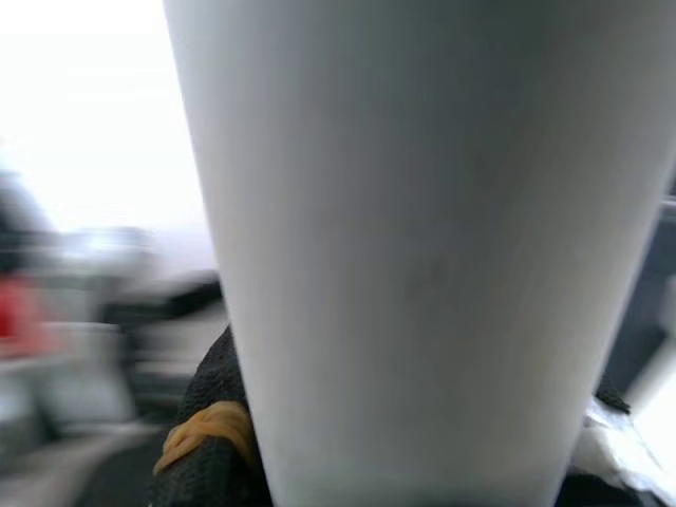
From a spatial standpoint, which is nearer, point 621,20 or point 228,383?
point 621,20

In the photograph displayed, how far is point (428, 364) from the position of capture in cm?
5.6

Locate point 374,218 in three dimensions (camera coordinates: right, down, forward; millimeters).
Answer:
(4, -4, 50)

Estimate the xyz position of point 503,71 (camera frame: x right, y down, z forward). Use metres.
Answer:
(0.017, -0.019, 0.044)

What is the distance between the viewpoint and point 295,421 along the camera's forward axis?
0.065 meters

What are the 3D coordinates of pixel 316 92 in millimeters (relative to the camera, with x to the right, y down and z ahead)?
(-2, -17, 47)

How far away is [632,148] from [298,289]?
4.3cm

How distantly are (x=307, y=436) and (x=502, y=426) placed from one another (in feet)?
0.093

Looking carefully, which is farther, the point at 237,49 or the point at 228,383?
the point at 228,383

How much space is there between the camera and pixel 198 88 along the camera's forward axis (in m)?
0.052

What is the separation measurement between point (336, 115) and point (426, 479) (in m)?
0.054

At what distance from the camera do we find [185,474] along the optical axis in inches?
2.47

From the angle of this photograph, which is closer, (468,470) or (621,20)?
(621,20)

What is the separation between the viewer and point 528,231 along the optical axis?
4.9cm

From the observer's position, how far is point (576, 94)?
0.149 ft

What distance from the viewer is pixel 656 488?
0.205 ft

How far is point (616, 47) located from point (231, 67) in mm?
41

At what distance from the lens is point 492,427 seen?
60mm

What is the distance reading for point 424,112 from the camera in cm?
4.6
